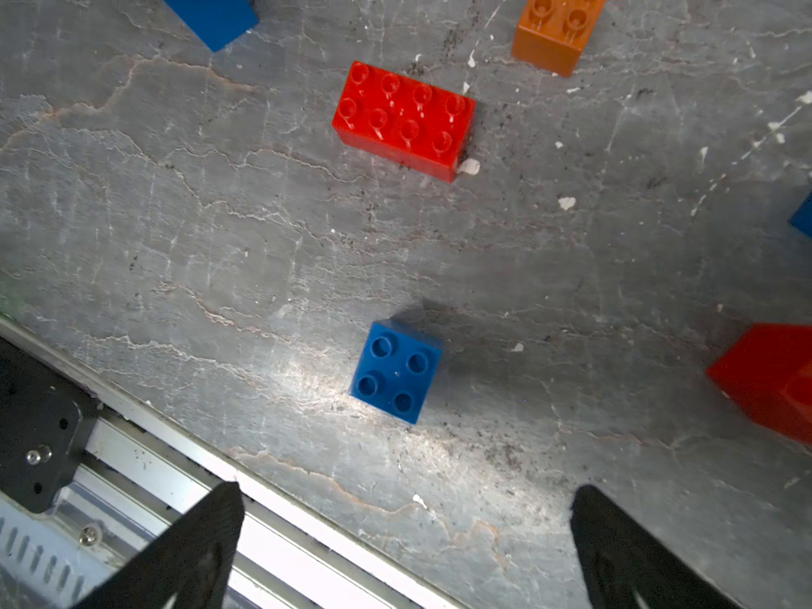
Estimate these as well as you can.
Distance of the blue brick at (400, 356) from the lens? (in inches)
That's 6 inches.
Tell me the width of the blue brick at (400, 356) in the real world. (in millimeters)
About 31 millimeters.
